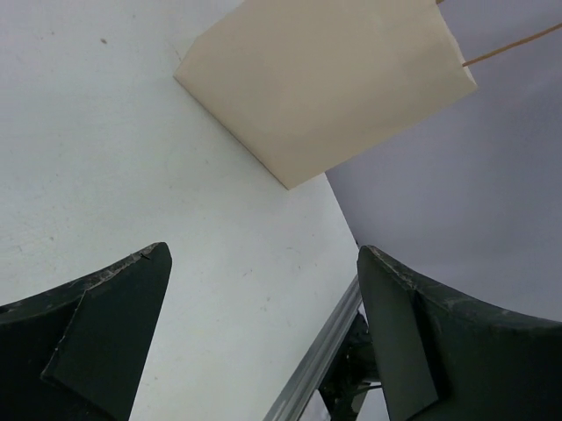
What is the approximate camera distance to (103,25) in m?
0.39

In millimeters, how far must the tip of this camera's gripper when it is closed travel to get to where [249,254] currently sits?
330

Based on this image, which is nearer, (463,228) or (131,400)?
(131,400)

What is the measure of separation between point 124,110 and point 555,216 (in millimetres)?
723

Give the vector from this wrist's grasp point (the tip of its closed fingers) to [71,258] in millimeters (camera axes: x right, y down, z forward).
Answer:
(-170, 22, 147)

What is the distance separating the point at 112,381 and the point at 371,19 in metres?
0.42

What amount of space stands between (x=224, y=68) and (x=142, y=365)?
0.41 m

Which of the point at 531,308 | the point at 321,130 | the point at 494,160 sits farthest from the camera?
the point at 531,308

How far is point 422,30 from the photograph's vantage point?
0.38 meters

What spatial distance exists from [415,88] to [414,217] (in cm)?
37.8

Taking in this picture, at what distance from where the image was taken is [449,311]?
0.07 m

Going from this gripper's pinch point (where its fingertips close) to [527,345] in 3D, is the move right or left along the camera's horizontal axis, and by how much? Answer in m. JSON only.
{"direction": "right", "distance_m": 0.042}

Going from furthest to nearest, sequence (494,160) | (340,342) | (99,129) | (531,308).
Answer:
(531,308), (494,160), (340,342), (99,129)

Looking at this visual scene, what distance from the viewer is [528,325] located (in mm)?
58

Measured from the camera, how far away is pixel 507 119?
1.970 feet

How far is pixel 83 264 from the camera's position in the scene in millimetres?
303

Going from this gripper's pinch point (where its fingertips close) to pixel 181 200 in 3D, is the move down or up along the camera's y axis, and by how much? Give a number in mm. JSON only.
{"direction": "up", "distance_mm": 33}

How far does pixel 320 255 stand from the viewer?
2.035 ft

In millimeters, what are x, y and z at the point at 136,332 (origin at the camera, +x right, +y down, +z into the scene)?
(-47, 41, 116)

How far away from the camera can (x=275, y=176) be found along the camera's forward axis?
22.85 inches

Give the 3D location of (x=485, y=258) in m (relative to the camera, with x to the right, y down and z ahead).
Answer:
(0.432, 0.091, 0.701)

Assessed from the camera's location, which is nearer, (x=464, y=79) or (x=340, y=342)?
(x=464, y=79)

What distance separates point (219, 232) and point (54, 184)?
19.4 centimetres

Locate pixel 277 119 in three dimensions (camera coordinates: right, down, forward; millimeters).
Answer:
(5, -135, 493)

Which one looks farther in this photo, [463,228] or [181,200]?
[463,228]

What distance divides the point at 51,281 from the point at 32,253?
2.7 cm

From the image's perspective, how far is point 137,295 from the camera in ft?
0.38
